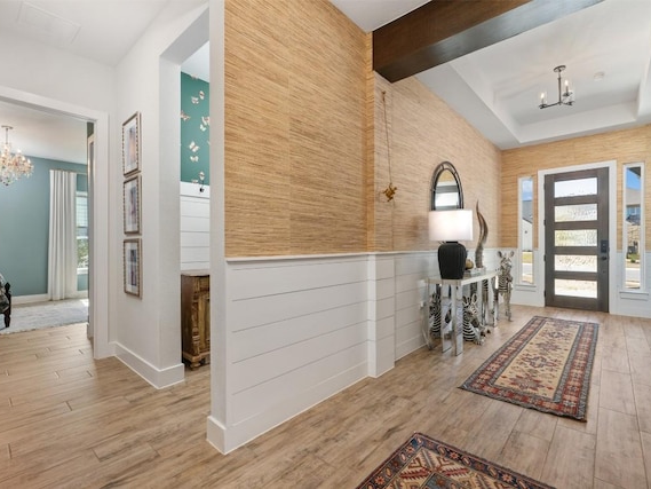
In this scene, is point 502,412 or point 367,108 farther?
point 367,108

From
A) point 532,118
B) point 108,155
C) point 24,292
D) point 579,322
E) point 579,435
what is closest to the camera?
point 579,435

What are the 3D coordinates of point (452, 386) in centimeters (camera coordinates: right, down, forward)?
(98, 109, 238)

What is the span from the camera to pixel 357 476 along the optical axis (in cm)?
148

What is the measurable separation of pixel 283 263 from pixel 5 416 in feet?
6.85

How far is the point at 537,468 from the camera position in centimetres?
149

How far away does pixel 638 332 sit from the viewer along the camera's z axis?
3748 mm

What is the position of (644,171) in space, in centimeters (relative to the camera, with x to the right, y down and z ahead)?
(482, -110, 458)

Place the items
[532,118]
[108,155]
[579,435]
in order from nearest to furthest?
[579,435] → [108,155] → [532,118]

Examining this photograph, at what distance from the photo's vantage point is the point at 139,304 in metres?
2.87

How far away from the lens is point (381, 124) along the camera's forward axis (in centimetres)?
274

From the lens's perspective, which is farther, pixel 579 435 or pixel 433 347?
pixel 433 347

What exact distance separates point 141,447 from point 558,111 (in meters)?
6.46

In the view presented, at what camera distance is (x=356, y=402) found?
2181 millimetres

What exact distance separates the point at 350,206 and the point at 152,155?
168 cm

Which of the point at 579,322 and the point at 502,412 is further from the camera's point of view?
the point at 579,322

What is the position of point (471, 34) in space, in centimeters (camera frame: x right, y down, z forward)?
(103, -146, 217)

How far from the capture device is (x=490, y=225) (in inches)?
212

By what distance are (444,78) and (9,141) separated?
712 centimetres

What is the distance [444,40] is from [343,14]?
0.81 m

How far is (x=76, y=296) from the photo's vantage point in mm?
7072

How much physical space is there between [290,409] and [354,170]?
70.1 inches

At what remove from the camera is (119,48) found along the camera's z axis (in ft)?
9.94
